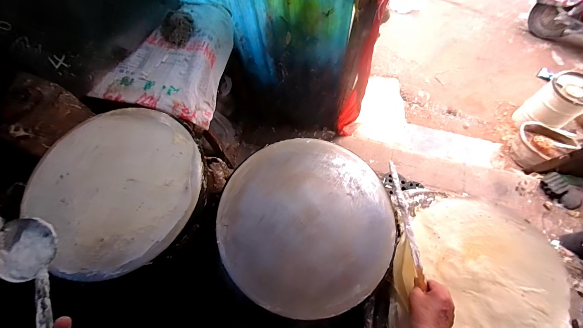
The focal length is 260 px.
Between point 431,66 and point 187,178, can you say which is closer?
point 187,178

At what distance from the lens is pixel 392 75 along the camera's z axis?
6.778 ft

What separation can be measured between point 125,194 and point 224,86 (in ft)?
2.76

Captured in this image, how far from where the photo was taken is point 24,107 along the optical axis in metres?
0.67

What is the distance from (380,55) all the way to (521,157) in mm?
1223

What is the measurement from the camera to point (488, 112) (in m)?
1.96

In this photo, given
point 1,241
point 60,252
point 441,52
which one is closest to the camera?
point 1,241

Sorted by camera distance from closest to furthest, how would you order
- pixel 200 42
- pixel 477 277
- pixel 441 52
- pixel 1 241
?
pixel 1 241 < pixel 477 277 < pixel 200 42 < pixel 441 52

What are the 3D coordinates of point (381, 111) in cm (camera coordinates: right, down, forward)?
(58.9, -34.2, 167.3)

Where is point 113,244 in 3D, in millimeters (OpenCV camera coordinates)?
(-346, 158, 501)

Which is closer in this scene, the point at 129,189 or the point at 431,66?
the point at 129,189

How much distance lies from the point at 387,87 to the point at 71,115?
1.84 m

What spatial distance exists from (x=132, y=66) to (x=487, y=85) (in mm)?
2467

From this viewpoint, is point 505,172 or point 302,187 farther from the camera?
point 505,172

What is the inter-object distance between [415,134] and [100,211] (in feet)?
5.62

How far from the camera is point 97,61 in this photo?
0.82 m

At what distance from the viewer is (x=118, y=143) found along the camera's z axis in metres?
0.59

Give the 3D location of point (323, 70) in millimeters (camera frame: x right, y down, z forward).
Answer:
(137, -396, 1093)

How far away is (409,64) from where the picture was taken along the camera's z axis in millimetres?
2144

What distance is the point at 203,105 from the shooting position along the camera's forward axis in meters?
0.84

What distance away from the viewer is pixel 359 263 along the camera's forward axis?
1.689ft

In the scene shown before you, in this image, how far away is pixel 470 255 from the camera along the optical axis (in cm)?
59.5

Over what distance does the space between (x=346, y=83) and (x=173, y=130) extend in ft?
2.65
